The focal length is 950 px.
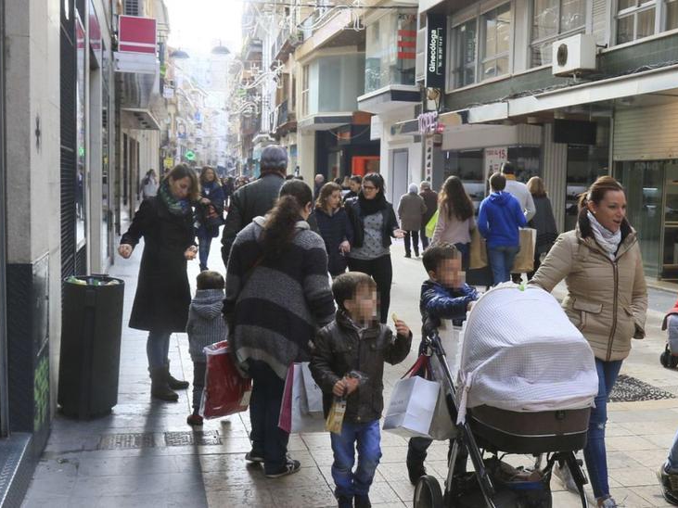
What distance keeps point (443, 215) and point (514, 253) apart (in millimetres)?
1279

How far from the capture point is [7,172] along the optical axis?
5.18 m

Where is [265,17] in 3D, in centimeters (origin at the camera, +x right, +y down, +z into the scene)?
(-476, -1556, 6349)

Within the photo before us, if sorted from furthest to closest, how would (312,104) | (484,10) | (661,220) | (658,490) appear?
(312,104)
(484,10)
(661,220)
(658,490)

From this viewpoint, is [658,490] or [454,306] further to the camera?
[658,490]

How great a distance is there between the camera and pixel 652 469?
5529 mm

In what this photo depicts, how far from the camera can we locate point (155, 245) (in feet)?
23.3

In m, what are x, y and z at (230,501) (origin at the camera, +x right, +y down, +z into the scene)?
(-0.56, 1.28, 5.02)

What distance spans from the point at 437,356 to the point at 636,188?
12.9 metres

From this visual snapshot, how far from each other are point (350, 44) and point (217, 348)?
30098 mm

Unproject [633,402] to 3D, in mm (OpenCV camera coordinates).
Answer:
(2279, 1158, 7237)

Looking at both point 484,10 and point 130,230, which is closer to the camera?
point 130,230

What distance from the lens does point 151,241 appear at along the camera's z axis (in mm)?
7121

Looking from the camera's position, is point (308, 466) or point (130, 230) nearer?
point (308, 466)

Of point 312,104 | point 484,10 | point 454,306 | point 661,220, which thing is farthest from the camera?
point 312,104

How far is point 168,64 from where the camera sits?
152 feet

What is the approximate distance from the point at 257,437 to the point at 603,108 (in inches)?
500

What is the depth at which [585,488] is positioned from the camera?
5129 mm

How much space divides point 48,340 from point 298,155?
35941mm

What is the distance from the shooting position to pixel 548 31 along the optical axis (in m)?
18.8

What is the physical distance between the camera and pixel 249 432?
6296 mm

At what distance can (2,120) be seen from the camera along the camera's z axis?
16.8ft

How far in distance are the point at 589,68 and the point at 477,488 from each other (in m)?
13.0
